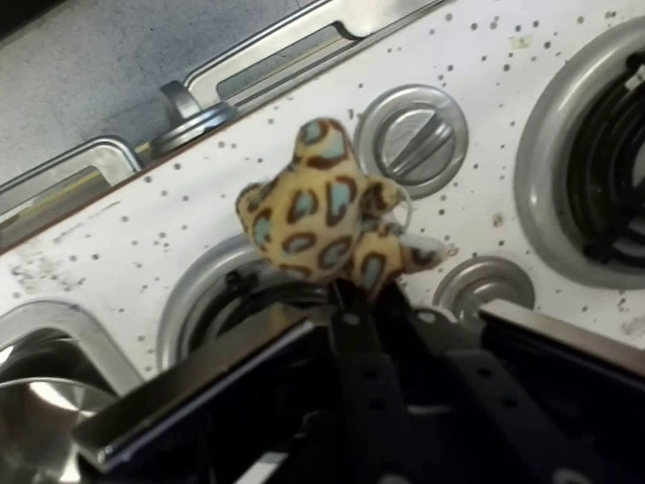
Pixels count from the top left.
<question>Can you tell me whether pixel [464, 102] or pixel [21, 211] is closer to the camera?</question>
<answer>Pixel [464, 102]</answer>
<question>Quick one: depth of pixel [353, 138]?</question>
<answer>About 8.6 in</answer>
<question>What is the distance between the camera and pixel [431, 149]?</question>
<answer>About 8.7 in</answer>
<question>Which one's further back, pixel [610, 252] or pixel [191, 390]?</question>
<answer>Pixel [610, 252]</answer>
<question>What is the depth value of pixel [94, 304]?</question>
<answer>About 9.0 in</answer>
